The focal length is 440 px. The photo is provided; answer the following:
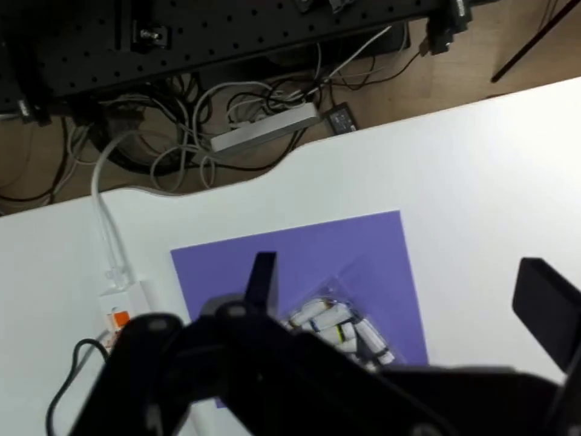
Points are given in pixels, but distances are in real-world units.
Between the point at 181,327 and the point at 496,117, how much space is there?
52.5cm

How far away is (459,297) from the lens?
592mm

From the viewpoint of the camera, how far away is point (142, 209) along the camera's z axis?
0.630 meters

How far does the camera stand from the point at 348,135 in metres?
0.564

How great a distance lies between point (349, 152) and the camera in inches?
22.41

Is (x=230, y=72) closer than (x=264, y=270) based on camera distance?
No

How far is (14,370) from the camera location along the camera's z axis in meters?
0.734

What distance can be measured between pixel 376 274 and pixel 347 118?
0.762 metres

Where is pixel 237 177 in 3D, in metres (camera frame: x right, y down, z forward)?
(-0.163, -0.126, 1.396)

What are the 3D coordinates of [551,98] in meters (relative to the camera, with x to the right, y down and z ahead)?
(0.312, -0.143, 0.515)

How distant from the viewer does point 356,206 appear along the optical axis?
58.5 cm

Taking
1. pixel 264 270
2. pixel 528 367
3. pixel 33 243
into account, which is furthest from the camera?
pixel 33 243

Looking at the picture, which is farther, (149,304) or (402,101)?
(402,101)

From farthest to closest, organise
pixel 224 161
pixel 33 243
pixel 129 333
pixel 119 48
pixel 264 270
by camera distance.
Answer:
pixel 224 161
pixel 33 243
pixel 119 48
pixel 264 270
pixel 129 333

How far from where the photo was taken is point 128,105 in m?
1.401

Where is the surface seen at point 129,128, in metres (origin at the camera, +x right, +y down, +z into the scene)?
(-0.504, -0.282, 1.427)

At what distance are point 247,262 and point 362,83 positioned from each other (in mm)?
828

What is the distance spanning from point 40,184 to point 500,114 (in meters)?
1.510

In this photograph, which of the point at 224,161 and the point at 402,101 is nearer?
the point at 402,101

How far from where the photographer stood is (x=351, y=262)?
60.5 centimetres

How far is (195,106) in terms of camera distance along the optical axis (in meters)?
1.350

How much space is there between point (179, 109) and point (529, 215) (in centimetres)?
107.5

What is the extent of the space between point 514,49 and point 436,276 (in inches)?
35.69
